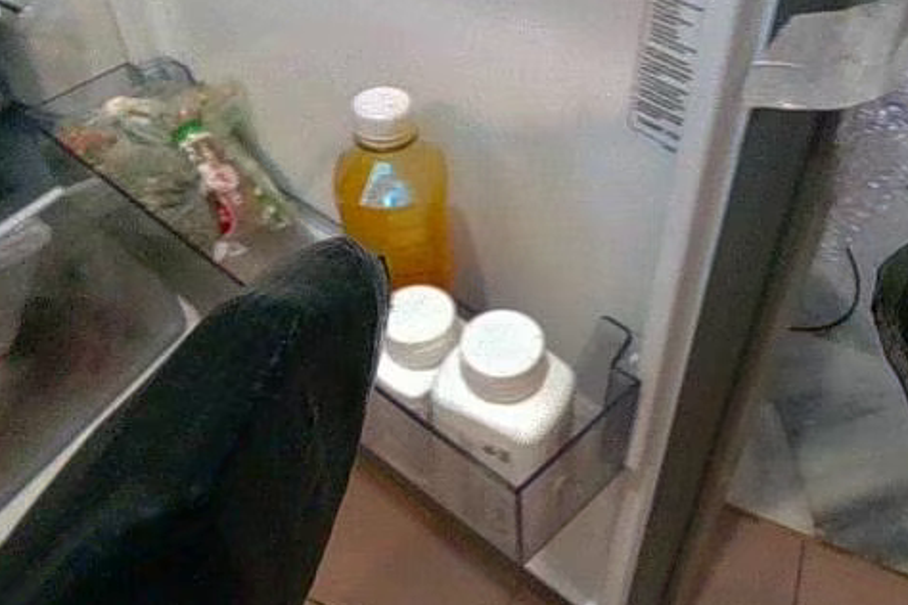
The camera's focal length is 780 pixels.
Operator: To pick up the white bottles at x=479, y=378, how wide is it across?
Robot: 6.6 centimeters.
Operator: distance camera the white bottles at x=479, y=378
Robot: 37.2 centimeters.
